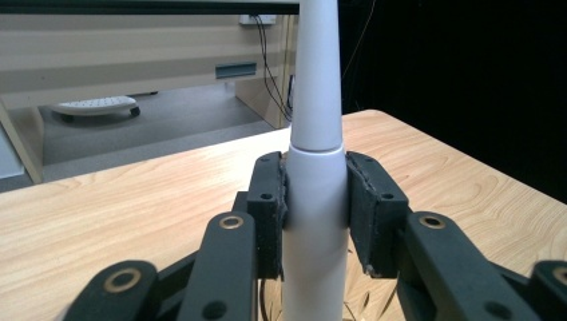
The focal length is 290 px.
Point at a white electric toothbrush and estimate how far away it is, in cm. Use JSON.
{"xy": [316, 234], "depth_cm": 9.2}
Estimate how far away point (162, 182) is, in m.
0.33
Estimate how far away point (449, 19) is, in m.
1.01
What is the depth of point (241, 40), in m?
1.31
